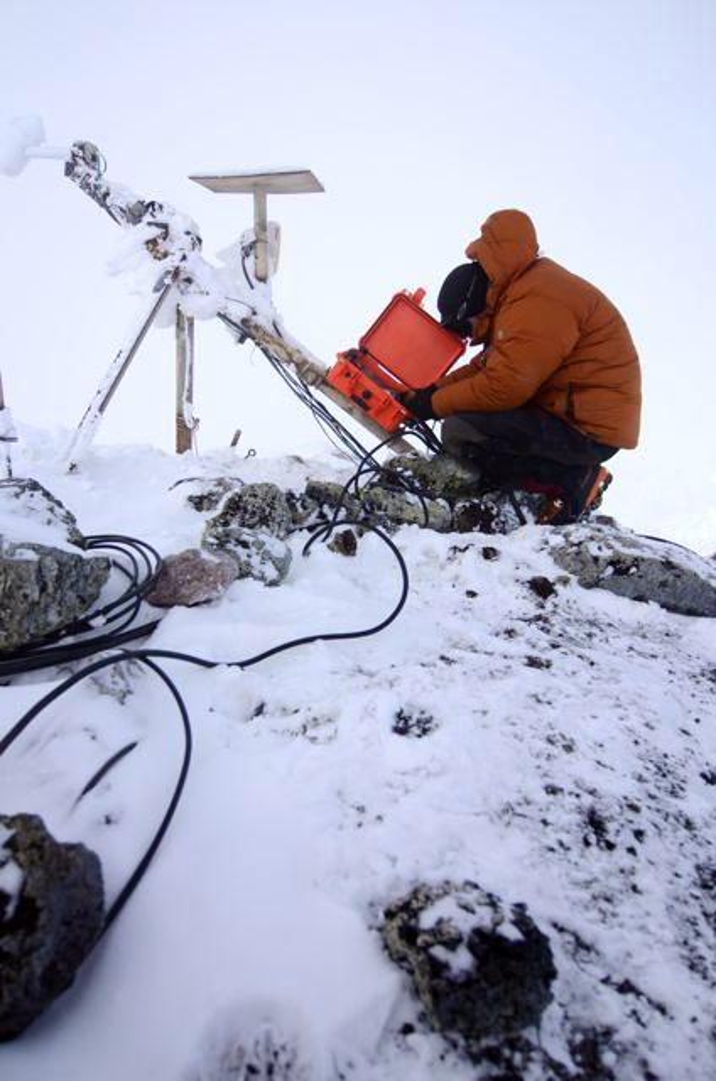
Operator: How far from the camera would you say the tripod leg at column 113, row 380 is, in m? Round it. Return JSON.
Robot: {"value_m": 2.1}
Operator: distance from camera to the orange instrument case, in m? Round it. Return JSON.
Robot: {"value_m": 2.1}
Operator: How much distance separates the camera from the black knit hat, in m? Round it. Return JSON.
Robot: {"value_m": 1.9}
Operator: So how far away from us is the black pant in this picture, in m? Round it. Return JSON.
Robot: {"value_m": 1.9}
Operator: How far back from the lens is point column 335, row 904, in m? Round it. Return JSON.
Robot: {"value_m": 0.8}
